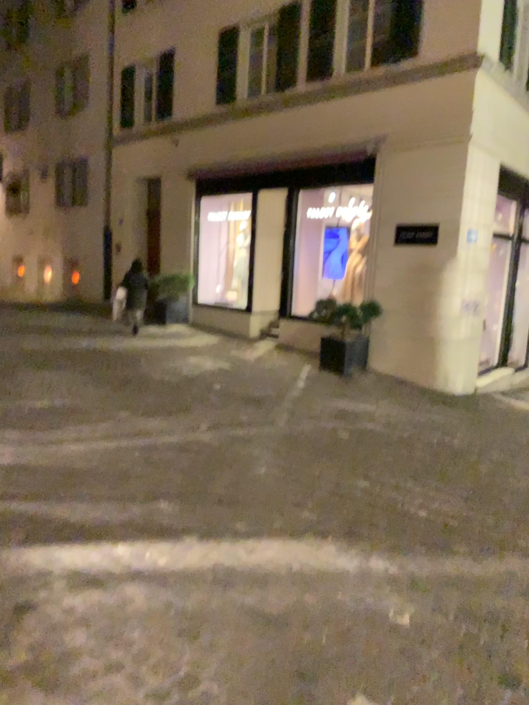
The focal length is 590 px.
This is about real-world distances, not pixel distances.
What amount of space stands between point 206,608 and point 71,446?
94.9 inches

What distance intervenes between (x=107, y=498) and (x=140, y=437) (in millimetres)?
1345

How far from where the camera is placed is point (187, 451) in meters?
4.65

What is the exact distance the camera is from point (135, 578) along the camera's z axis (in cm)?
261

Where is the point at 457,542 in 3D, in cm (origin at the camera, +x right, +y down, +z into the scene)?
(116, 118, 350)

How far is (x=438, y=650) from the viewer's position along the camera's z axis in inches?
91.0

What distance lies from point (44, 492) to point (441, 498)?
2.77 m

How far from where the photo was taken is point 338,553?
3121mm

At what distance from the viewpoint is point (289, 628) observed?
91.6 inches

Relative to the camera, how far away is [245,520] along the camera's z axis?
3.44m

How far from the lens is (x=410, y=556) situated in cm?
320

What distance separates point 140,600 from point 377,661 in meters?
0.97

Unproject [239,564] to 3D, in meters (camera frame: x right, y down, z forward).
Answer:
(-0.12, 1.07, 2.85)

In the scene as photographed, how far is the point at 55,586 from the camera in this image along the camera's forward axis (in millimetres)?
2469

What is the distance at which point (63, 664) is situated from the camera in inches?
77.5

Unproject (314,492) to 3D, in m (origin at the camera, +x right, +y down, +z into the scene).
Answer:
(0.35, 1.04, 4.11)
